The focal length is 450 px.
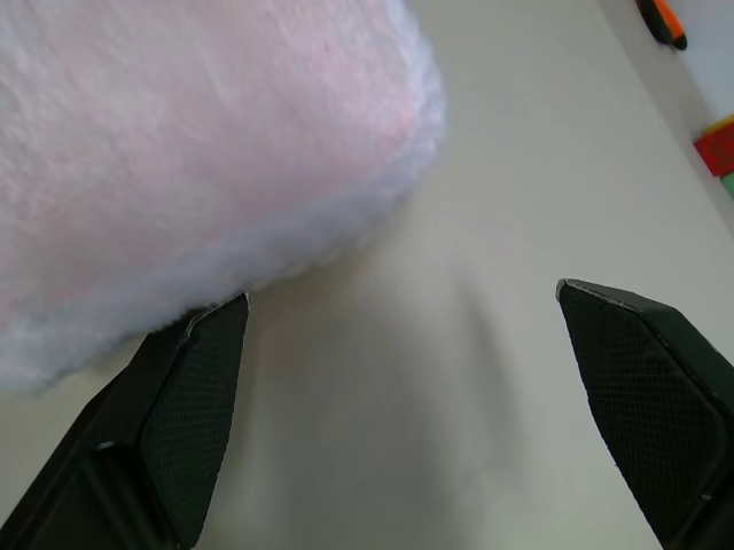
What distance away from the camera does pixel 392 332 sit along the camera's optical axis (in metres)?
0.141

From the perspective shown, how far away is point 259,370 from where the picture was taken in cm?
10.7

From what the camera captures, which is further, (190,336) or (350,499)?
(350,499)

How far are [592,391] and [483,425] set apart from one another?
0.066 metres

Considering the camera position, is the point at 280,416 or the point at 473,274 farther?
the point at 473,274

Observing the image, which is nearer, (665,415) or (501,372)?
(665,415)

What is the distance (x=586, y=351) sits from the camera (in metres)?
0.090

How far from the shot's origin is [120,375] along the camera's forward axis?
64mm

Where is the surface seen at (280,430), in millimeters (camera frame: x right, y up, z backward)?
(-19, -37, -107)

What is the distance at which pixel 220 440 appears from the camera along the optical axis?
77mm

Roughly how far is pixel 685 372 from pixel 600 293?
0.026 metres

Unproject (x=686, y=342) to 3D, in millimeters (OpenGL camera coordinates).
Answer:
(48, -10, -66)

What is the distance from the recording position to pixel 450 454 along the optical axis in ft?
0.446

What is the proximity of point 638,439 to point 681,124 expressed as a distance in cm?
48.3

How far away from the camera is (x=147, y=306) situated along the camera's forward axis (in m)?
0.079

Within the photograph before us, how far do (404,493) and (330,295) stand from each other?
5.7cm

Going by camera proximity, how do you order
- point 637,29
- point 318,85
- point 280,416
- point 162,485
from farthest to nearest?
point 637,29 > point 318,85 > point 280,416 > point 162,485

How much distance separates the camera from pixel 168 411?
0.062 metres

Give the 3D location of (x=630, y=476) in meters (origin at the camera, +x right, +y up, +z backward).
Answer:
(0.045, -0.034, -0.075)

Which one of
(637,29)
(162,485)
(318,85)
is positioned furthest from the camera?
(637,29)

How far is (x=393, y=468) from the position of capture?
12.2 centimetres

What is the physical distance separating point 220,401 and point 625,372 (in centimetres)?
6.9

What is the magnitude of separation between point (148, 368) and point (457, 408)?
0.344ft
